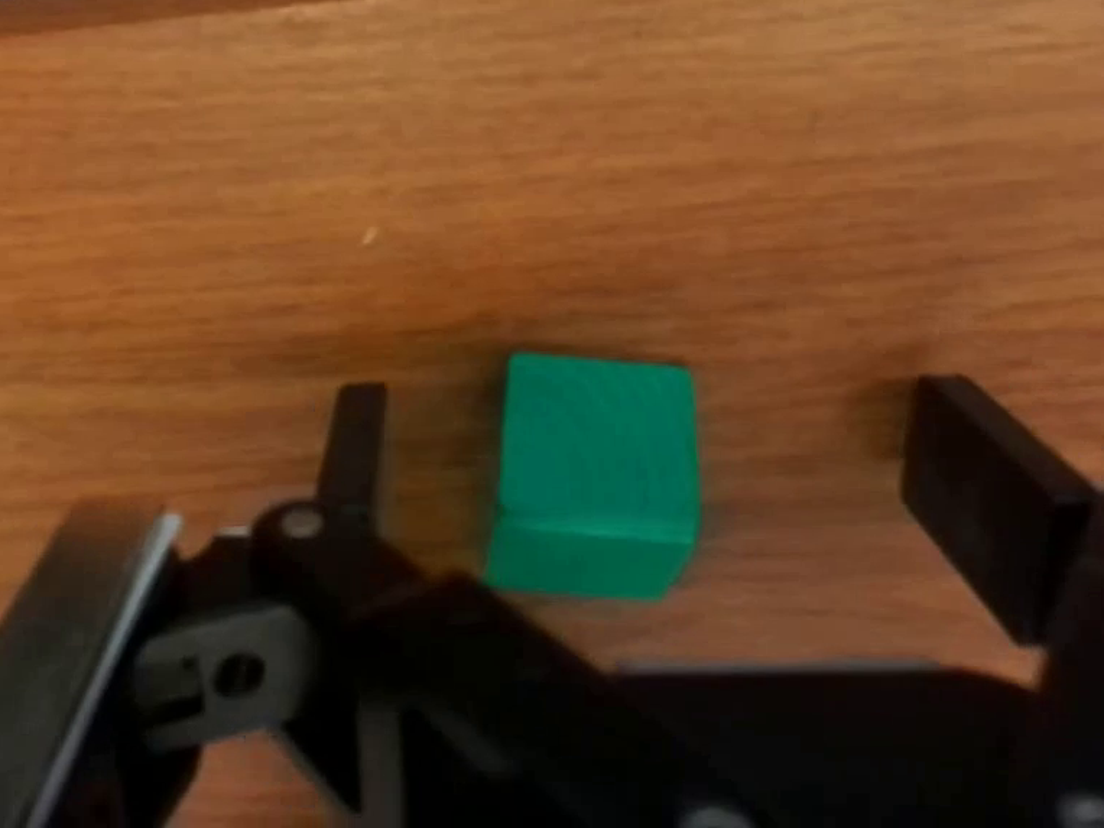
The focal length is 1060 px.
how wide the green triangular prism is? Answer in metres.
around 0.028 meters
